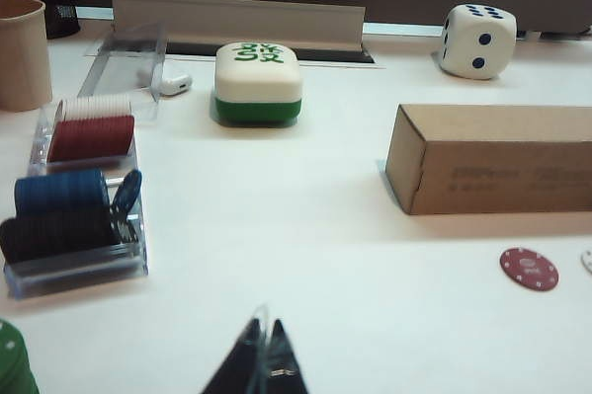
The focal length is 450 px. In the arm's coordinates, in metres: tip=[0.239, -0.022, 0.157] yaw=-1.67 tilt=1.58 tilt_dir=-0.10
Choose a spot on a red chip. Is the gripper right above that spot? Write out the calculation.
Red chip: pixel (527, 268)
Going straight down, the gripper lands: below the image
Error right in the image ≈ 0.165 m
Error up in the image ≈ 0.175 m
Image right, in the arm's axes = (cos(yaw), sin(yaw)) = (cos(-1.67), sin(-1.67)) = (-0.099, -0.995)
Image up, in the arm's axes = (-sin(yaw), cos(yaw)) = (0.995, -0.099)
Move = error right × image right + error up × image up = 0.165 × (-0.099, -0.995) + 0.175 × (0.995, -0.099) = (0.158, -0.182) m
Goal = tip + move = (0.239, -0.022) + (0.158, -0.182) = (0.397, -0.204) m
Length of the move = √(0.158² + (-0.182)²) = 0.241 m
Lined up (within 0.02 m)? 0.241 ≥ 0.02, so no
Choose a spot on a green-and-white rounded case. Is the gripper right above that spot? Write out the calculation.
Green-and-white rounded case: pixel (257, 83)
Going straight down, the gripper lands: below the image
Error right in the image ≈ -0.040 m
Error up in the image ≈ 0.339 m
Image right, in the arm's axes = (cos(yaw), sin(yaw)) = (cos(-1.67), sin(-1.67)) = (-0.099, -0.995)
Image up, in the arm's axes = (-sin(yaw), cos(yaw)) = (0.995, -0.099)
Move = error right × image right + error up × image up = -0.040 × (-0.099, -0.995) + 0.339 × (0.995, -0.099) = (0.341, 0.006) m
Goal = tip + move = (0.239, -0.022) + (0.341, 0.006) = (0.580, -0.016) m
Length of the move = √(0.341² + 0.006²) = 0.341 m
Lined up (within 0.02 m)? 0.341 ≥ 0.02, so no
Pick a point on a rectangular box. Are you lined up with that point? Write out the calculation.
Rectangular box: pixel (503, 158)
Going straight down, the gripper lands: below the image
Error right in the image ≈ 0.156 m
Error up in the image ≈ 0.233 m
Image right, in the arm's axes = (cos(yaw), sin(yaw)) = (cos(-1.67), sin(-1.67)) = (-0.099, -0.995)
Image up, in the arm's axes = (-sin(yaw), cos(yaw)) = (0.995, -0.099)
Move = error right × image right + error up × image up = 0.156 × (-0.099, -0.995) + 0.233 × (0.995, -0.099) = (0.216, -0.178) m
Goal = tip + move = (0.239, -0.022) + (0.216, -0.178) = (0.455, -0.200) m
Length of the move = √(0.216² + (-0.178)²) = 0.280 m
Lined up (within 0.02 m)? 0.280 ≥ 0.02, so no
